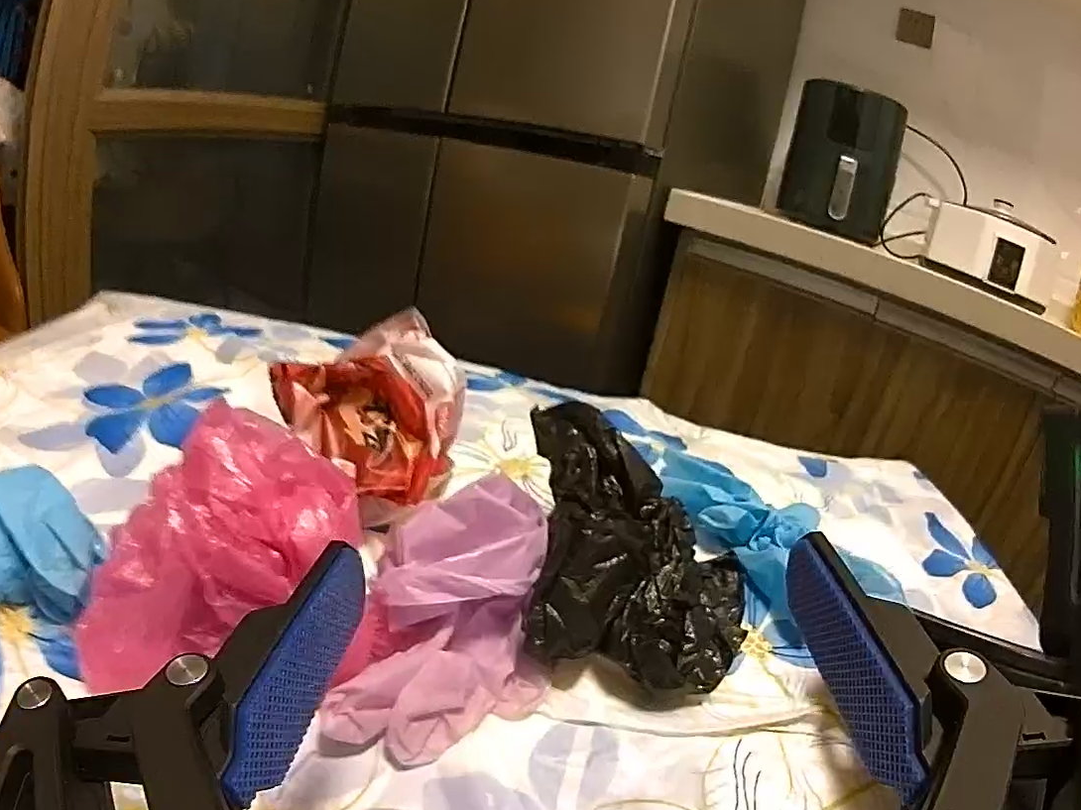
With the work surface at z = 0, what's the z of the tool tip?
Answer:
~0.085 m
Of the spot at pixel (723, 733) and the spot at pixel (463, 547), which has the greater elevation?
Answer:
the spot at pixel (463, 547)
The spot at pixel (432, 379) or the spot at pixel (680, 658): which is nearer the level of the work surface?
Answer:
the spot at pixel (680, 658)
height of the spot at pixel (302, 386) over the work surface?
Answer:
~0.057 m
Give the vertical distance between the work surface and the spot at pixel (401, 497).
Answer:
~0.026 m
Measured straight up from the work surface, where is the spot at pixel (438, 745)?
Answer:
~0.000 m
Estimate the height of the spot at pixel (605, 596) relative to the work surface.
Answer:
~0.036 m
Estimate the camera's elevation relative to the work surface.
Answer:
~0.166 m
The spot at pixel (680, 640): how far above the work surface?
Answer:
~0.021 m
